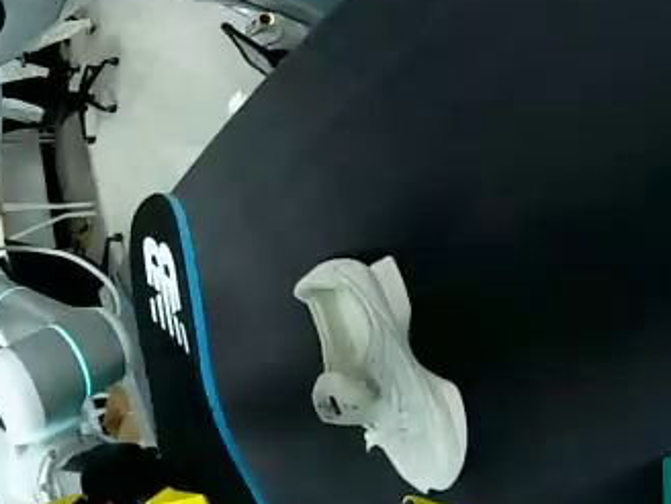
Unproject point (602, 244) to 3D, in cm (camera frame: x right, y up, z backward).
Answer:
(26.5, 2.1, -36.9)

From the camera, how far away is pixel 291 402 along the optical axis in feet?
2.051

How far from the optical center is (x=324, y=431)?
583 millimetres

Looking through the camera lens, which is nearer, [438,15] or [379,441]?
[379,441]

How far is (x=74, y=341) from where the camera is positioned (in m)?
0.399

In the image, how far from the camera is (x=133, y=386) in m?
0.959

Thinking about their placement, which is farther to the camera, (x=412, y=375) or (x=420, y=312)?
(x=420, y=312)

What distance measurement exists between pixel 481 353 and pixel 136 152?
2.504 m

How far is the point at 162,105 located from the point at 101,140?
919 mm

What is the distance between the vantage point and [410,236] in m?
0.504

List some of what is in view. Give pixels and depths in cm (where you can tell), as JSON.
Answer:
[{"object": "insole", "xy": [191, 433]}, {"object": "shoe", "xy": [385, 382], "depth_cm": 41.4}]

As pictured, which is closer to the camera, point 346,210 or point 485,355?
point 485,355

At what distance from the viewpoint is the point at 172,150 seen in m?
2.158

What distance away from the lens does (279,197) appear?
0.633m

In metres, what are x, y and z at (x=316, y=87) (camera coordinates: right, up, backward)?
(-0.018, 0.234, -0.582)

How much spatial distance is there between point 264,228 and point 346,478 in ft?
1.277

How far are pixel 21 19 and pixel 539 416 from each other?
0.888m

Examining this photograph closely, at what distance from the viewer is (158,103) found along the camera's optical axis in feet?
7.374
